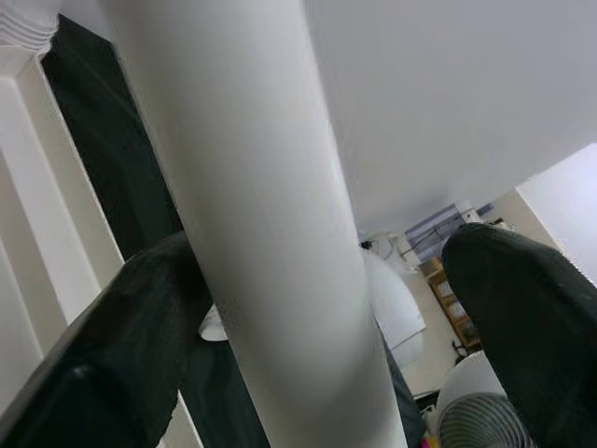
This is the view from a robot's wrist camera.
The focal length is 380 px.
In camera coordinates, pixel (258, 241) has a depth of 7 cm.
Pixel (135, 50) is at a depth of 6 cm.
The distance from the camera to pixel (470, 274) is 9 cm.
